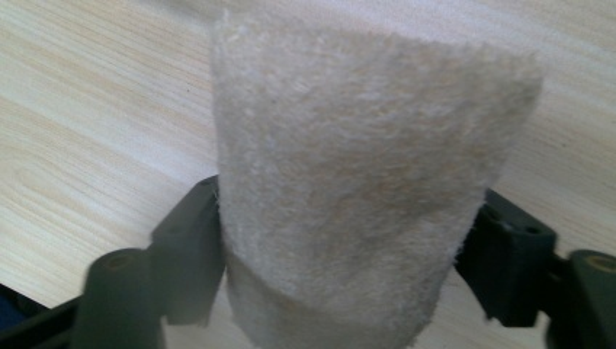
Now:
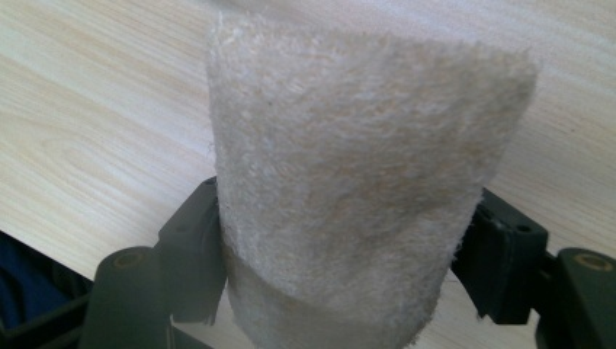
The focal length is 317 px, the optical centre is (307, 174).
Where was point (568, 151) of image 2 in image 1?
[560, 168]
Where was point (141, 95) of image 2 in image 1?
[97, 110]
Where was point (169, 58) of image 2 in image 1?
[125, 70]
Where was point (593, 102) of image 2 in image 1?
[585, 115]
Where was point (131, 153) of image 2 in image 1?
[89, 173]
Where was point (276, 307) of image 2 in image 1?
moved
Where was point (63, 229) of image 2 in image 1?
[18, 255]
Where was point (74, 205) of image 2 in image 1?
[30, 230]
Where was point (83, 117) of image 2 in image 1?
[34, 134]
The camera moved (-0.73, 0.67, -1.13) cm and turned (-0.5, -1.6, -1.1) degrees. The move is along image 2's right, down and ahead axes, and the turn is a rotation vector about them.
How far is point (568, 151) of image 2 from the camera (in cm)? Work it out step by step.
In image 1: (560, 168)
Lens distortion: small
Corrected for the turn = (560, 168) rotated by (0.5, 1.6, 1.1) degrees = (575, 170)
Disparity in y = 170 − 151 = 19 px
Pixels from centre = 170 − 174 = -4 px
Depth = (focal length × move down − pixels from centre × move ahead) / disparity = (317 × 0.67 − (-4) × (-1.13)) / 19 = (212.39 − 4.52) / 19 = 207.87 / 19 = 10.9 cm
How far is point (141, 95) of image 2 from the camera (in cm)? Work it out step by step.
In image 1: (97, 110)
Lens distortion: small
Corrected for the turn = (97, 110) rotated by (0.5, 1.6, 1.1) degrees = (110, 104)
Disparity in x = 110 − 141 = -31 px
Pixels from centre = 110 − 307 = -197 px
Depth = (focal length × move right − pixels from centre × move ahead) / disparity = (317 × (-0.73) − (-197) × (-1.13)) / (-31) = (-231.41 − 222.61) / (-31) = -454.02 / (-31) = 14.6 cm
